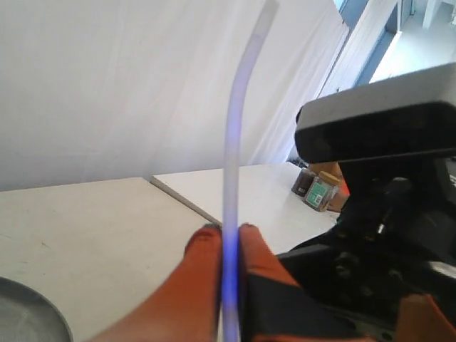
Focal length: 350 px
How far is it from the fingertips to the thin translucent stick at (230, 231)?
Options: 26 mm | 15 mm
15 mm
